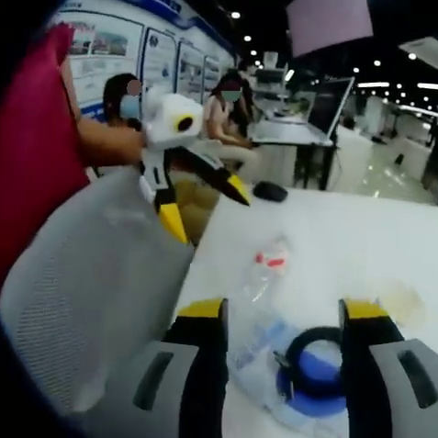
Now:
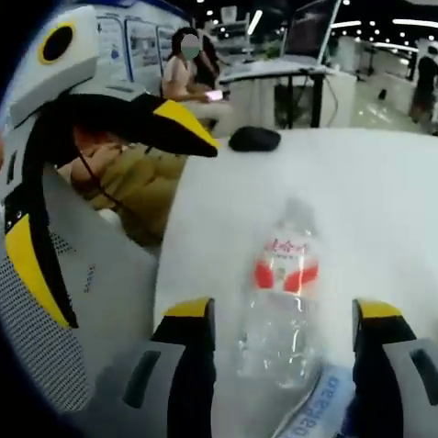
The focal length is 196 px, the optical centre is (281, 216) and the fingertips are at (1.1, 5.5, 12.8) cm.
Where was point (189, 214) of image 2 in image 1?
[215, 240]
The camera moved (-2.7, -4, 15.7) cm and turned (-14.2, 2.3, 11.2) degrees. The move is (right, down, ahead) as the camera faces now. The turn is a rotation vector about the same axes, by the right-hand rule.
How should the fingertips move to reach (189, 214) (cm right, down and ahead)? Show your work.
Match in image 1: (215, 240)
Lens distortion: too large to triangulate
Depth ≈ 23.7 cm
Right of the camera ≈ -12.1 cm
Down from the camera ≈ -0.3 cm
From the fingertips = (right, down, depth) - fingertips = (-12.1, -0.3, 23.7) - (1.1, 5.5, 12.8) = (-13.2, -5.8, 10.9) cm
Would closing now pinch that exact spot? no
